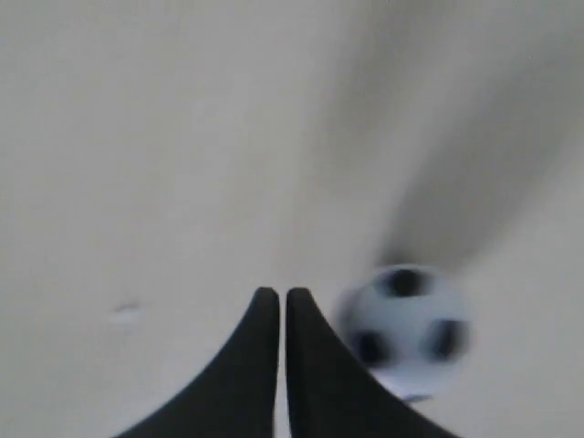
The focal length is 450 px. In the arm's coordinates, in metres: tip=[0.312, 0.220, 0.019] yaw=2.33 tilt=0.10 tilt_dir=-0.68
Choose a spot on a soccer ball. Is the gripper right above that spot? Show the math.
Soccer ball: at (402, 323)
Spot straight below the gripper: (294, 282)
Offset right in the image ≈ 0.027 m
Offset up in the image ≈ 0.011 m, ignoring height (the point only appears below the landing spot because of the viewpoint)
Image right, in the arm's axes = (cos(yaw), sin(yaw)) = (cos(2.33), sin(2.33)) = (-0.688, 0.725)
Image up, in the arm's axes = (-sin(yaw), cos(yaw)) = (-0.725, -0.688)
Move = offset right × image right + offset up × image up = 0.027 × (-0.688, 0.725) + 0.011 × (-0.725, -0.688) = (-0.027, 0.012) m
Target = tip + move = (0.312, 0.220) + (-0.027, 0.012) = (0.285, 0.232) m
Length of the move = √((-0.027)² + 0.012²) = 0.030 m
Lined up (within 0.02 m)? 0.030 ≥ 0.02, so no
